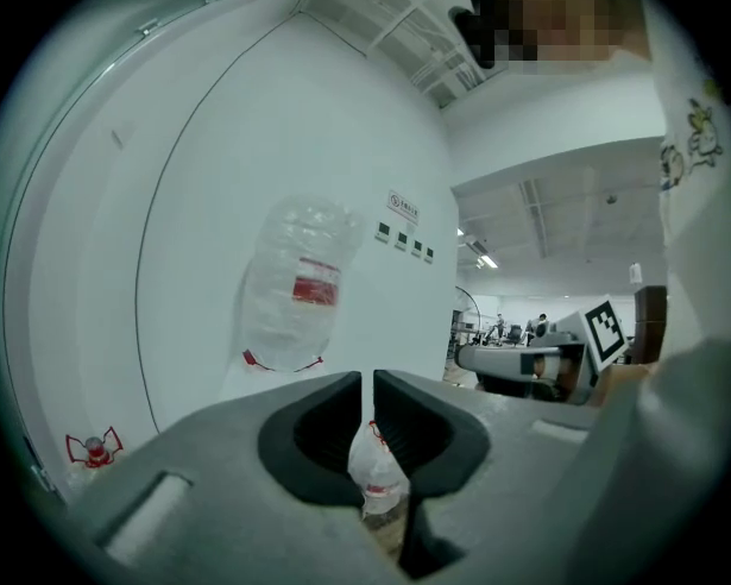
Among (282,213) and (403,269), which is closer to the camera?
(282,213)

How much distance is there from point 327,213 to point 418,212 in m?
0.832

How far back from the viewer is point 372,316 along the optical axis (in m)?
0.846

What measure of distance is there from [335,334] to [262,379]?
378mm

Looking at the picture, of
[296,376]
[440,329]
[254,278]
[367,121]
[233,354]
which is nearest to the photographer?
[254,278]

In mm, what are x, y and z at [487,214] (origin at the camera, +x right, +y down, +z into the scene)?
(2716, -1722, 3309)

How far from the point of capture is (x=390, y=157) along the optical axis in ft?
2.953

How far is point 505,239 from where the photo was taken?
13.006 feet

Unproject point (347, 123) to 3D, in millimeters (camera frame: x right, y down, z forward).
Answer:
(-99, -883, 718)

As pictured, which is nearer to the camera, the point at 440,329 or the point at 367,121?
the point at 367,121

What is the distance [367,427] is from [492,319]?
640.4 centimetres

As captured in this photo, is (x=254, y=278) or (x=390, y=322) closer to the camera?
(x=254, y=278)

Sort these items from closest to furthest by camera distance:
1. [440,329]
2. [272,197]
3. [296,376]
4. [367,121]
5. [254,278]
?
[254,278], [296,376], [272,197], [367,121], [440,329]

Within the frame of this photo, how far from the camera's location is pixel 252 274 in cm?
37.6

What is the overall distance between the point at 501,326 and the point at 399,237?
6225mm

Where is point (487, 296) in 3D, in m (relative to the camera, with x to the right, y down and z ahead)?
(4.411, 0.176, 5.716)

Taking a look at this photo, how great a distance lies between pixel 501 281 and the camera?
529.9 cm

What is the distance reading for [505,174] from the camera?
1015 mm

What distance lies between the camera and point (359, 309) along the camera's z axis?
0.802m

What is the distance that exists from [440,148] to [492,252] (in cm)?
466.0

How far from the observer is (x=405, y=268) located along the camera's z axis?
980mm

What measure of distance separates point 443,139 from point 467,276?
5180 millimetres

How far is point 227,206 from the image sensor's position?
1.551 ft
